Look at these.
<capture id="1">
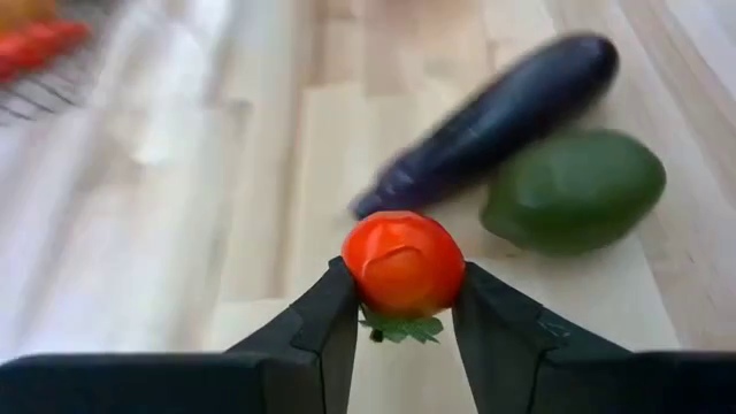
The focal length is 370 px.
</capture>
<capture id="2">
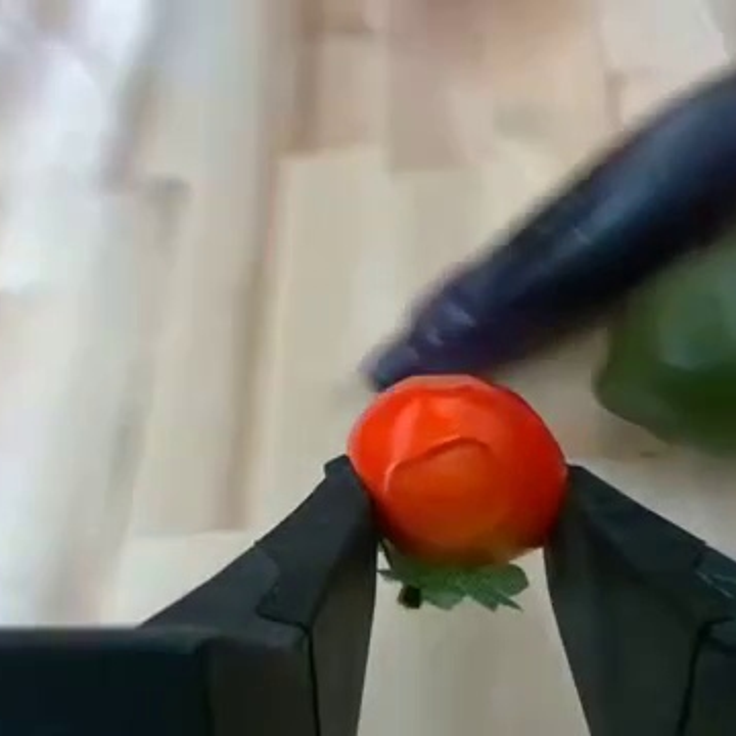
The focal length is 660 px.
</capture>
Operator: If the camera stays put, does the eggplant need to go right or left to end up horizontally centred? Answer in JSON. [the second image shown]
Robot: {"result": "left"}
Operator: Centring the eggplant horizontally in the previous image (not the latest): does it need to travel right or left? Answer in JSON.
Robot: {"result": "left"}
